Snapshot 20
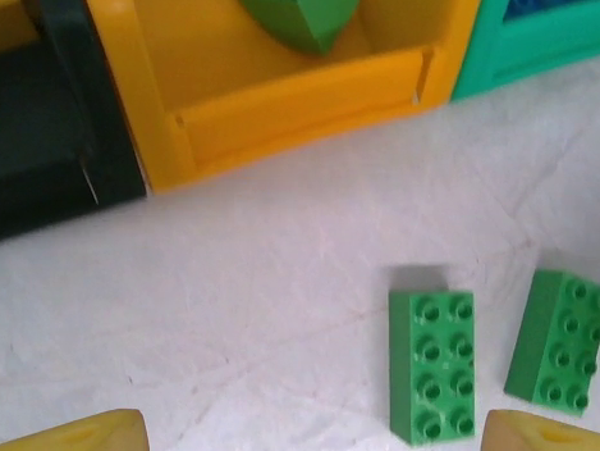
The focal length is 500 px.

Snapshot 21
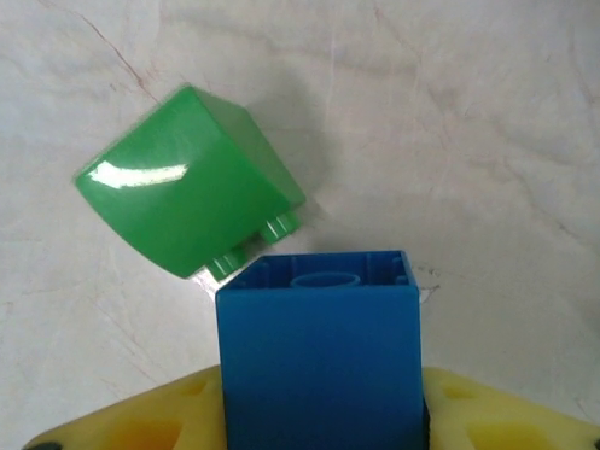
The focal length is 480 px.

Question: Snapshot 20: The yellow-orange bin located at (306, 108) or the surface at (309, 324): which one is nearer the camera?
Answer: The yellow-orange bin located at (306, 108)

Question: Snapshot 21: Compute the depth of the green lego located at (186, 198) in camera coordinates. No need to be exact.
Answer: ~4 inches

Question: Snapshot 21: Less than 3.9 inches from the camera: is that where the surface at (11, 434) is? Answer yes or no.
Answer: No

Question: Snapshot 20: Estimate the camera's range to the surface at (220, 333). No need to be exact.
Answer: ~8 inches

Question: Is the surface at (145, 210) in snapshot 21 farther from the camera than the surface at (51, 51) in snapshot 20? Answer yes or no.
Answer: No

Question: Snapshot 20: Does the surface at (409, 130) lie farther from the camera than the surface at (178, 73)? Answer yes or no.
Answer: Yes

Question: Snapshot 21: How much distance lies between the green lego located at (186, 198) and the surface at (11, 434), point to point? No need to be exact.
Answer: ~4 inches

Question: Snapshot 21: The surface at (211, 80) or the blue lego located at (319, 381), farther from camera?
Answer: The surface at (211, 80)

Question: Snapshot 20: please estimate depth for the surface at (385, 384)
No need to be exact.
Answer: ~9 inches

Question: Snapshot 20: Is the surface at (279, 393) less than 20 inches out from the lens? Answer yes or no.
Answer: Yes

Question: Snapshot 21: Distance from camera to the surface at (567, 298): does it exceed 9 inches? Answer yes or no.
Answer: No

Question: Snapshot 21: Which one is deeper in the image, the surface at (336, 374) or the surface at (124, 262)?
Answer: The surface at (124, 262)

